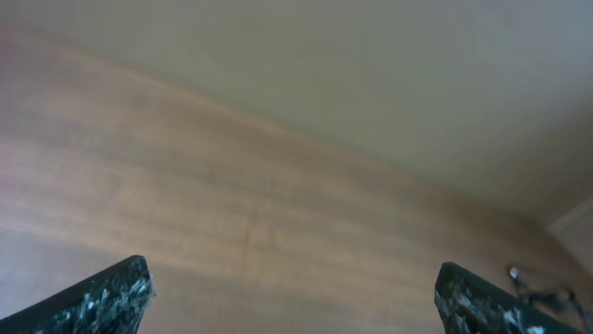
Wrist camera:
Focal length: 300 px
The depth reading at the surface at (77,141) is 37.2 cm.
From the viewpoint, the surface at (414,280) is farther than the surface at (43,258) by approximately 19.7 cm.
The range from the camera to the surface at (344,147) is 70.2 cm.
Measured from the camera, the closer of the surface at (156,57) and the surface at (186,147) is the surface at (186,147).
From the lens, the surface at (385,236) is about 51.1 cm away.
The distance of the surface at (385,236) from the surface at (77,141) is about 47.2 cm.
